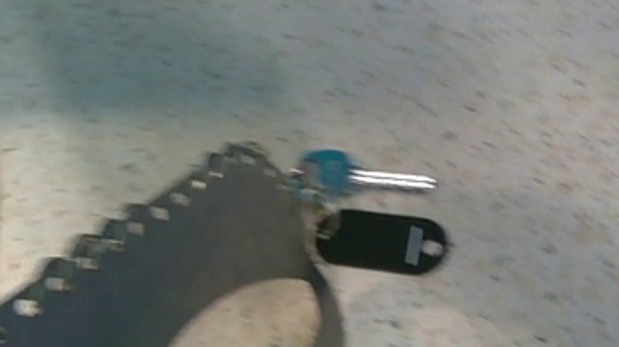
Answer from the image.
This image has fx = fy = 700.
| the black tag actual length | 42 millimeters. |
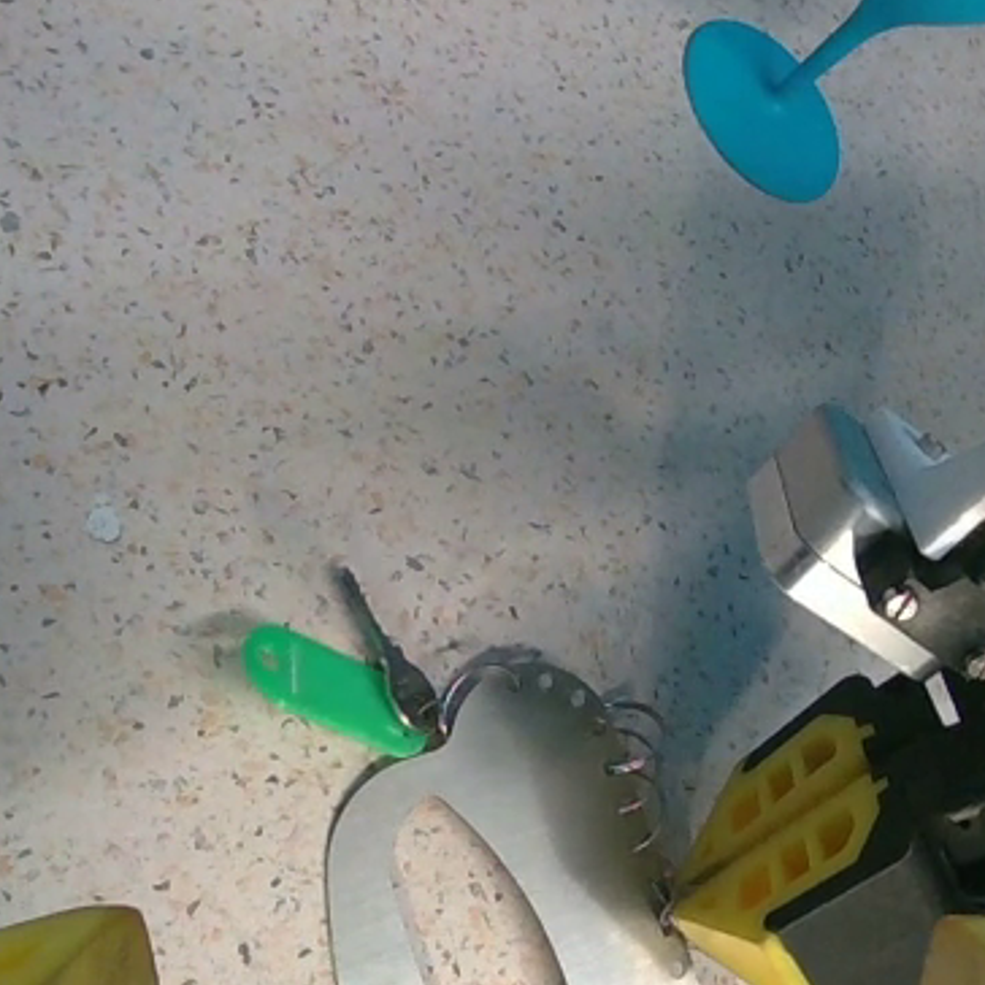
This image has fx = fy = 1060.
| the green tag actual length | 39 millimeters. |
